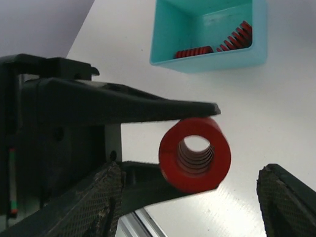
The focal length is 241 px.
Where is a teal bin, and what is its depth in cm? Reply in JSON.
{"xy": [259, 13], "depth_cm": 27.3}
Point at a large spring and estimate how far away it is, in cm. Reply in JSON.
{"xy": [195, 155], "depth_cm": 11.7}
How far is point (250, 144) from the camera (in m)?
0.30
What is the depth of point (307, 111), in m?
0.27
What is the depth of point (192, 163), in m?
0.11
